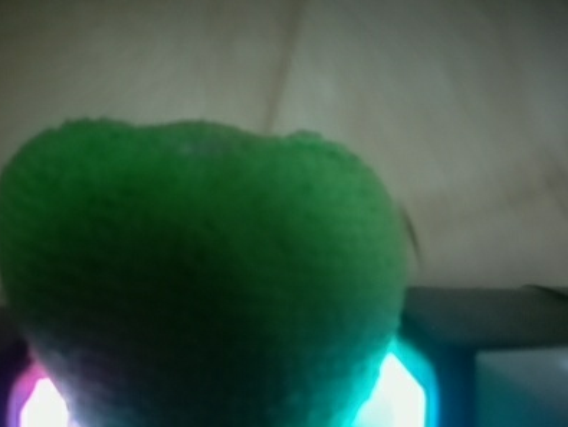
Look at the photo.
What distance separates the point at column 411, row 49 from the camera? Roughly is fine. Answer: Roughly 8 centimeters.
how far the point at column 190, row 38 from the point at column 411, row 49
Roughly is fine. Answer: Roughly 4 centimeters.
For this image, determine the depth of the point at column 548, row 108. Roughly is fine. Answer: Roughly 9 centimeters.
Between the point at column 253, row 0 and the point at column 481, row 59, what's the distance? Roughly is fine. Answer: Roughly 4 centimeters.
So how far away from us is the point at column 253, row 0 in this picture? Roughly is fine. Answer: Roughly 8 centimeters.
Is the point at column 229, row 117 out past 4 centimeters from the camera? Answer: Yep.
